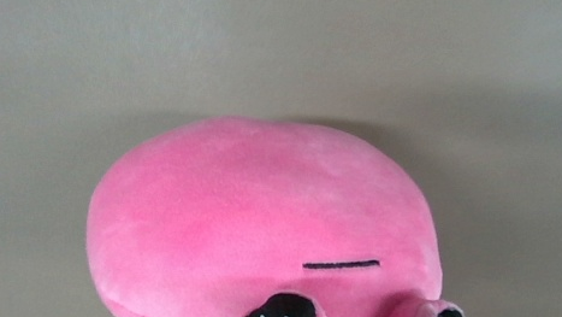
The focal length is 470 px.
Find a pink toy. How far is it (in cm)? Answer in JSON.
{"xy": [228, 215], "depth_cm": 20.6}
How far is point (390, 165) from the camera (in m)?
0.277
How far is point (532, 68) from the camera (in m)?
0.336
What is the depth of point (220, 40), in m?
0.332
